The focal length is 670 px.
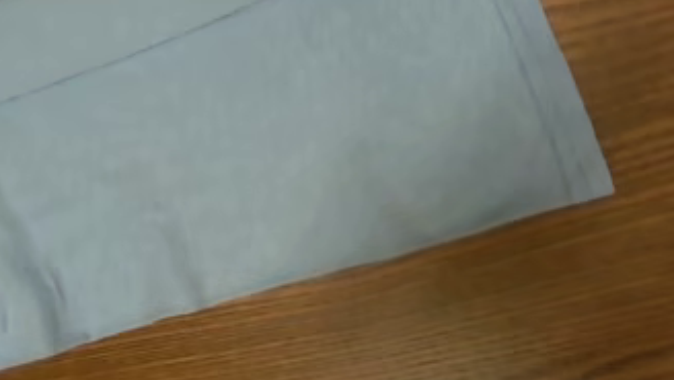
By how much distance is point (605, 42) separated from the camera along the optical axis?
0.868ft

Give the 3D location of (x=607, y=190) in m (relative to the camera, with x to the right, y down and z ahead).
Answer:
(0.101, 0.000, 0.269)

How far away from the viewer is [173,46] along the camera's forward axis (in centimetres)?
28.7

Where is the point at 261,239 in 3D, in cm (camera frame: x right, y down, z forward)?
(-3.4, 2.1, 29.0)

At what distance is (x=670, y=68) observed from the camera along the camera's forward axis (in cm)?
26.3

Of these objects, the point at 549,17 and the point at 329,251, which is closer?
the point at 549,17

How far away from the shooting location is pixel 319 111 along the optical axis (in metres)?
0.281

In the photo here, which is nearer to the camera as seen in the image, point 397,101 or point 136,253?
point 397,101

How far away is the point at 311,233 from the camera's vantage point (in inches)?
11.31

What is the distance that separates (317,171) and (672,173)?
13.4 centimetres

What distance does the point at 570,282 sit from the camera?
0.277 metres

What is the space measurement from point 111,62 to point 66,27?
0.028 meters

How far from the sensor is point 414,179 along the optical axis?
0.279 metres

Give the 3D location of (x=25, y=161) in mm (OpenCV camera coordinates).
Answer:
(-149, -14, 302)

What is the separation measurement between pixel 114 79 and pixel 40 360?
0.475ft

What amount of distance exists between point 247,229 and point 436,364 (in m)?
0.098

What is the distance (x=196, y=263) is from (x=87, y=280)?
0.185 ft

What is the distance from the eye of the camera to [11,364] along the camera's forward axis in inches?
12.42

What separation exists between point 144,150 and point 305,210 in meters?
0.078

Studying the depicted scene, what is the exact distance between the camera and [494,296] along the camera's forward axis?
11.08 inches
